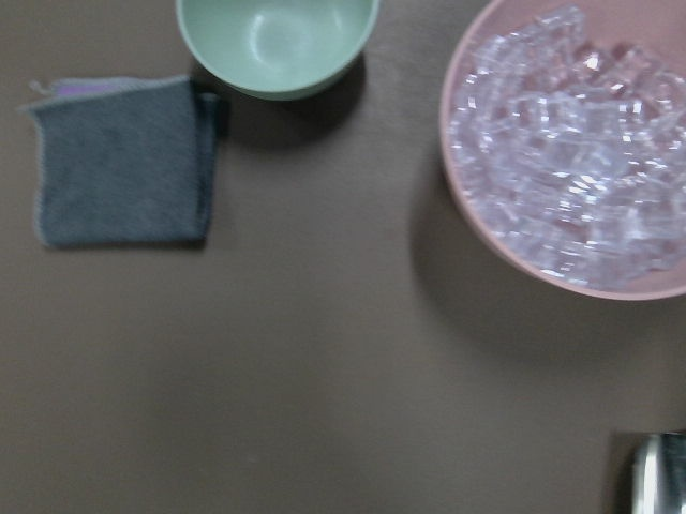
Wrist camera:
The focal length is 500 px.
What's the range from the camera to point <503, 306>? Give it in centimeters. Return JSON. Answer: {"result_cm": 35.2}
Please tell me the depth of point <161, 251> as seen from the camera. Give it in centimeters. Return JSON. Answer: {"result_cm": 37.0}
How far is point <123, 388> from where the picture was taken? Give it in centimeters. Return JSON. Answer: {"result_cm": 35.8}
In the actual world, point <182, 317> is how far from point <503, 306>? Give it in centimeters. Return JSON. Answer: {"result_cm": 23.1}
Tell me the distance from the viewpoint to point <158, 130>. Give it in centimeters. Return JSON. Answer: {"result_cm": 37.5}
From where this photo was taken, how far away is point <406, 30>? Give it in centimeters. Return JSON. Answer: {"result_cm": 38.3}
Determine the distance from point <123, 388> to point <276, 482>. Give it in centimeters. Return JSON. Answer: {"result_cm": 12.9}
